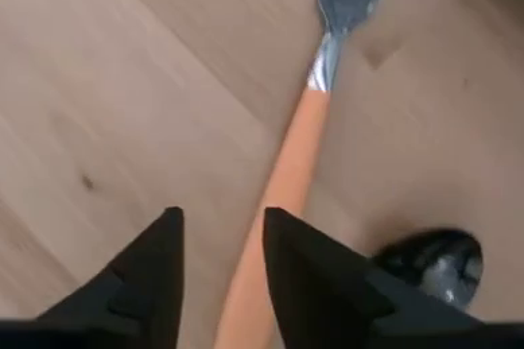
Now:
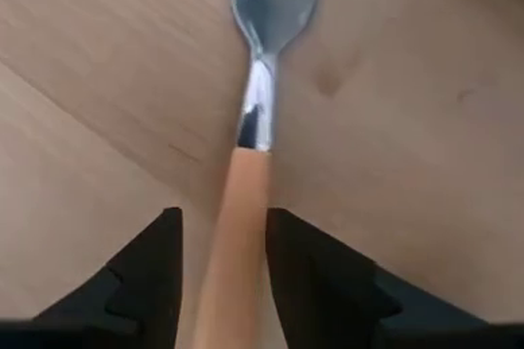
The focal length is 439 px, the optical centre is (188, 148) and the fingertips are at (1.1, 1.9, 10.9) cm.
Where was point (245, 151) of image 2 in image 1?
[312, 91]
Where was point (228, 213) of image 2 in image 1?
[293, 136]
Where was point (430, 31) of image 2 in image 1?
[450, 34]
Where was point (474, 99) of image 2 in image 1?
[474, 88]
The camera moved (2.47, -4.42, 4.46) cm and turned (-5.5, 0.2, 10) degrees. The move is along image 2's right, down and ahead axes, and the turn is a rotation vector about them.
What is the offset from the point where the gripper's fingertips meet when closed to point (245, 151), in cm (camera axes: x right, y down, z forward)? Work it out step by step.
Same point in image 1: (312, 91)
Lens distortion: small
Without the rotation = (312, 91) rotated by (5.5, -0.2, -10) degrees = (297, 27)
Disparity in y = 27 − 151 = -124 px
Pixels from centre = 27 − 148 = -121 px
Depth = (focal length × move down − pixels from centre × move ahead) / disparity = (439 × (-4.42) − (-121) × 4.46) / (-124) = (-1940.38 − (-539.66)) / (-124) = -1400.72 / (-124) = 11.3 cm
Right of the camera = (x − centre x) × depth / focal length = (245 − 188) × 11.3 / 439 = 1.5 cm
Down from the camera = (y − centre y) × depth / focal length = (151 − 148) × 11.3 / 439 = 0.1 cm
From the fingertips = (right, down, depth) − fingertips = (1.5, 0.1, 11.3) − (1.1, 1.9, 10.9) = (0.4, -1.8, 0.4) cm
Is that point where the fingertips would close? maybe
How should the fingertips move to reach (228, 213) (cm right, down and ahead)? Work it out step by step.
Same point in image 1: (293, 136)
Lens distortion: small
Without the rotation = (293, 136) rotated by (5.5, -0.2, -10) degrees = (285, 76)
Disparity in y = 76 − 213 = -137 px
Pixels from centre = 76 − 148 = -72 px
Depth = (focal length × move down − pixels from centre × move ahead) / disparity = (439 × (-4.42) − (-72) × 4.46) / (-137) = (-1940.38 − (-321.12)) / (-137) = -1619.26 / (-137) = 11.8 cm
Right of the camera = (x − centre x) × depth / focal length = (228 − 188) × 11.8 / 439 = 1.1 cm
Down from the camera = (y − centre y) × depth / focal length = (213 − 148) × 11.8 / 439 = 1.7 cm
From the fingertips = (right, down, depth) − fingertips = (1.1, 1.7, 11.8) − (1.1, 1.9, 10.9) = (0.0, -0.2, 0.9) cm
Is that point where the fingertips would close? maybe
